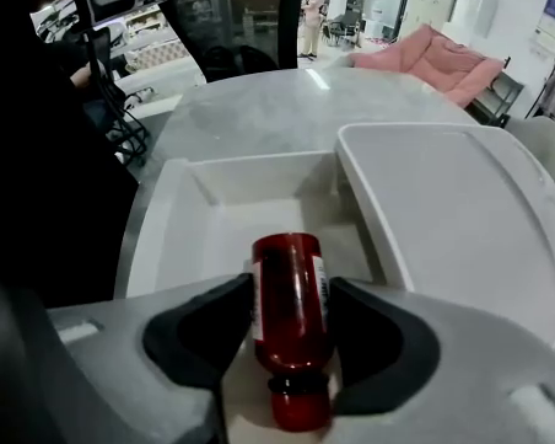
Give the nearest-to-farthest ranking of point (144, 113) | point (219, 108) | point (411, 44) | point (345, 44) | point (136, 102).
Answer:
1. point (219, 108)
2. point (411, 44)
3. point (144, 113)
4. point (136, 102)
5. point (345, 44)

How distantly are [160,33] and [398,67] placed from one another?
11.017ft

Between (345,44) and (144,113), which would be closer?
(144,113)

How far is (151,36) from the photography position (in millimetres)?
1662

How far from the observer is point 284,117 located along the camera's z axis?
25.6 centimetres

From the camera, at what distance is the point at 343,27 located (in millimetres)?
2872

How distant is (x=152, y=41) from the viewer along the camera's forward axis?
171.4 cm

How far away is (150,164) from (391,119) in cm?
39.2

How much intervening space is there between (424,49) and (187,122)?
4.956ft

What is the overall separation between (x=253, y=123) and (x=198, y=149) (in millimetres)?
91

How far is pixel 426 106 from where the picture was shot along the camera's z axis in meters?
0.274

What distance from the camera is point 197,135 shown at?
0.247m

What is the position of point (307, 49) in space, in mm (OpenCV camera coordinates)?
(617, -3673, 2890)

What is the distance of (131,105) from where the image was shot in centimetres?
216.8

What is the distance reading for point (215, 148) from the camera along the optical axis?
9.14 inches

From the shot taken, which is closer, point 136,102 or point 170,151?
point 170,151

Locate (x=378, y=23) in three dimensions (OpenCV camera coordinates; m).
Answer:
(2.295, -4.372, 2.336)

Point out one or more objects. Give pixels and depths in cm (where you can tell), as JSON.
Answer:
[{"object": "open white box", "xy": [186, 231]}, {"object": "pale marble tabletop", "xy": [258, 111], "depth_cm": 26.5}]
